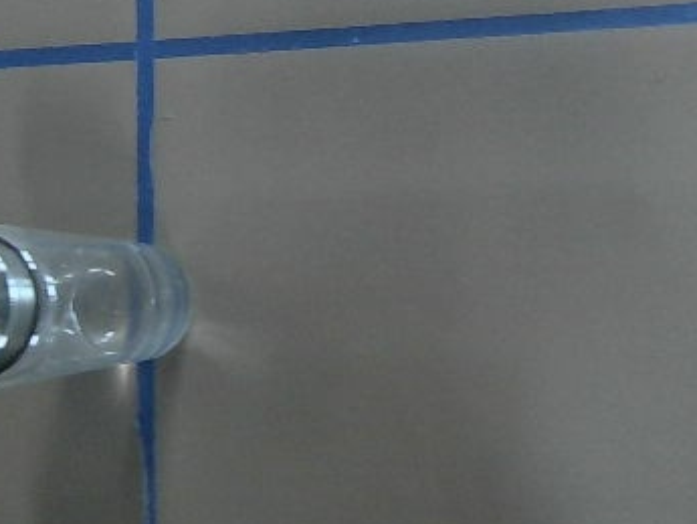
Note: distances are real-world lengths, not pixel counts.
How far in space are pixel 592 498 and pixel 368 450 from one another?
0.11 meters

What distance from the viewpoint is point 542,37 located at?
45.7cm

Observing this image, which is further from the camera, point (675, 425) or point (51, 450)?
point (51, 450)

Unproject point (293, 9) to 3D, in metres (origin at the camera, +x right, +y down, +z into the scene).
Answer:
(-0.028, -0.131, 0.477)

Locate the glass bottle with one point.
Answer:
(47, 300)

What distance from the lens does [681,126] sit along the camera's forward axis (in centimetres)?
44.7

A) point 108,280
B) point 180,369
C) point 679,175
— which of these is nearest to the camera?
point 108,280

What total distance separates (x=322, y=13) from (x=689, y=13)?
18.3 centimetres

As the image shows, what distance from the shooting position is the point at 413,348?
46.7cm

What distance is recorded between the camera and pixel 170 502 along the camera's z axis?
1.597ft

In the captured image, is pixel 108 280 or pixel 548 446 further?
pixel 548 446

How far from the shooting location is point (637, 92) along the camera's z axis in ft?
1.48

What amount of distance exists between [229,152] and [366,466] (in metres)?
0.17

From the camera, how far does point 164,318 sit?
1.499ft

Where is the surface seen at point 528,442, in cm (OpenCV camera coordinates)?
(8.7, 8.6, 45.8)

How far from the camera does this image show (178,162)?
1.598 ft

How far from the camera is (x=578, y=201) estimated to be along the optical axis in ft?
1.49

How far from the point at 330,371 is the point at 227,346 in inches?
2.15
